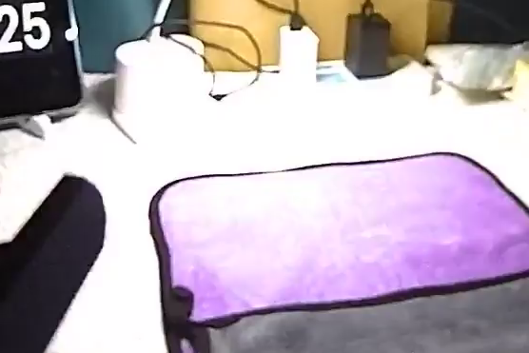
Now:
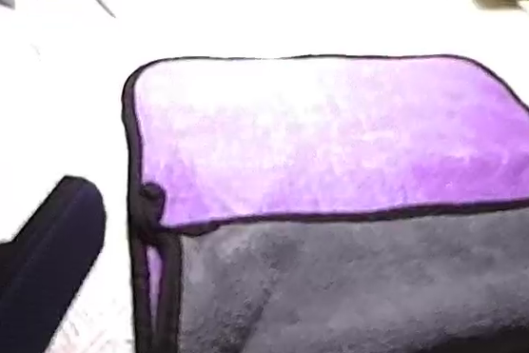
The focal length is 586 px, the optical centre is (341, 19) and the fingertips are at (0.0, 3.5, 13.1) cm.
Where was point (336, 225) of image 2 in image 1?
[340, 311]
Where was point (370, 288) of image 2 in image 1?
out of view
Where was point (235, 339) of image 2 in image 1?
out of view
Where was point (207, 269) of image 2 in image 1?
out of view
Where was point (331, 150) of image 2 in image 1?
[334, 249]
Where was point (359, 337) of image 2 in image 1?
out of view
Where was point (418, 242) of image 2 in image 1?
[412, 319]
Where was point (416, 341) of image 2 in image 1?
out of view
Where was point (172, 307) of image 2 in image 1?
out of view
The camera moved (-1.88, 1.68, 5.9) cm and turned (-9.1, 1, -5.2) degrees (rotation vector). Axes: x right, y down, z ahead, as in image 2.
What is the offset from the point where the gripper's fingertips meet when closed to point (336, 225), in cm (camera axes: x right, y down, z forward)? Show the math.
In image 1: (340, 311)
Lens distortion: too large to triangulate
Estimated depth ~ 30.4 cm
Right of the camera ~ -0.3 cm
Down from the camera ~ 11.2 cm
From the fingertips = (right, down, depth) - fingertips = (-0.3, 11.2, 30.4) - (0.0, 3.5, 13.1) = (-0.3, 7.7, 17.3) cm
Between the fingers? no
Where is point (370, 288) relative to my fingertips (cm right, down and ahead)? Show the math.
In image 1: out of view, so can't triangulate
Estimated depth ~ 26.8 cm
Right of the camera ~ 1.4 cm
Down from the camera ~ 13.4 cm
From the fingertips = (right, down, depth) - fingertips = (1.4, 13.4, 26.8) - (0.0, 3.5, 13.1) = (1.4, 9.9, 13.7) cm
Between the fingers? no
